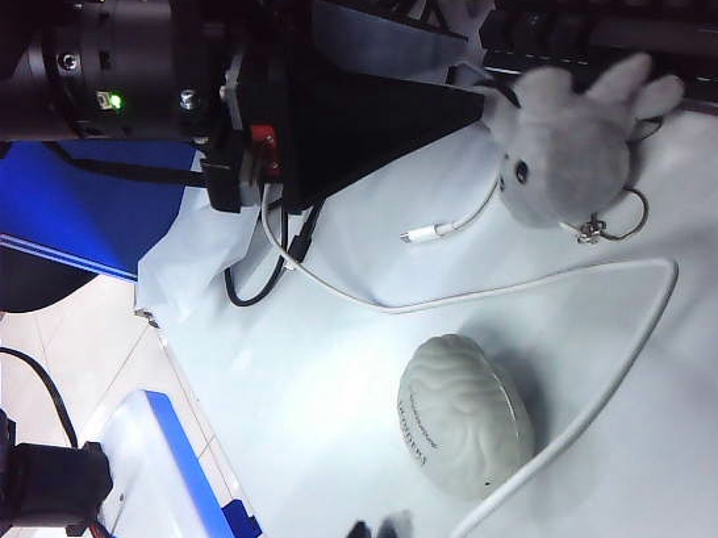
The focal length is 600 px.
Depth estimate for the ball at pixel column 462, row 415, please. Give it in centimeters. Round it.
24 cm
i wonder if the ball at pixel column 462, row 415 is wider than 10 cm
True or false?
false
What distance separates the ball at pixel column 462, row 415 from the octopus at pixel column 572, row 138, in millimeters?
121 mm
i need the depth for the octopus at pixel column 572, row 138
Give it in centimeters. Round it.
24 cm
